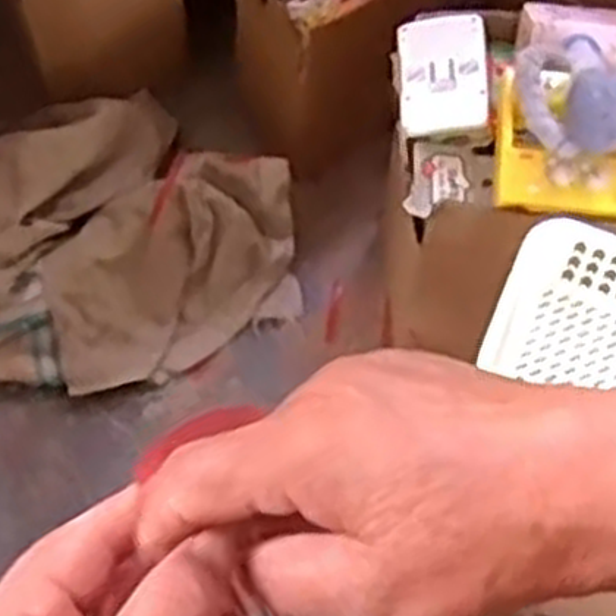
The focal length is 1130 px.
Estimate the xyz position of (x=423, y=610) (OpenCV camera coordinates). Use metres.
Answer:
(0.027, 0.071, 0.272)

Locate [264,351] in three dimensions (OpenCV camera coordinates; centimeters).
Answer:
(-3.4, 3.3, 89.1)

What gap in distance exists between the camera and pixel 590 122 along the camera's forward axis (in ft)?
2.126

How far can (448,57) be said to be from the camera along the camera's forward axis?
73.2cm

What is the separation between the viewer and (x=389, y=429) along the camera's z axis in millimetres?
273

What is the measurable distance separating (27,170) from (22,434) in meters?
0.194

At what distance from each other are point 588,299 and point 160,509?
436 millimetres

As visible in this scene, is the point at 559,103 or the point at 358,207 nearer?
the point at 559,103

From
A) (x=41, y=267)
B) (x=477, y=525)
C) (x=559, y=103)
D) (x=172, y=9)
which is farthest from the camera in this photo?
(x=172, y=9)

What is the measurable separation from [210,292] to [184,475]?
0.579 meters

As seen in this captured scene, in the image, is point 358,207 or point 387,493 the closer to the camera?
point 387,493

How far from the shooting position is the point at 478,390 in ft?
0.952

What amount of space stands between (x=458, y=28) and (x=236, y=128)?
0.279 m

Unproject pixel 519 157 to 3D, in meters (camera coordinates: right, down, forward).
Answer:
(0.128, -0.091, 0.673)

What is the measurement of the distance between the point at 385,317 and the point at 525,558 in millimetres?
640

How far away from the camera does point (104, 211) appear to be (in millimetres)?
865

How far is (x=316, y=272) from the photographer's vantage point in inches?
37.09

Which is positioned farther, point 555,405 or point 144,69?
point 144,69

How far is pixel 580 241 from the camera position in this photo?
2.165ft

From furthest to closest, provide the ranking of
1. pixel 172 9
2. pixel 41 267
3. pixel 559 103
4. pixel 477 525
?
pixel 172 9 → pixel 41 267 → pixel 559 103 → pixel 477 525

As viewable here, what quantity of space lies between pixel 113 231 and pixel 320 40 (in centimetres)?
21.3

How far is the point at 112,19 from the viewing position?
90.7cm

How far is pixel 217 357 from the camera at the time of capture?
2.872 feet
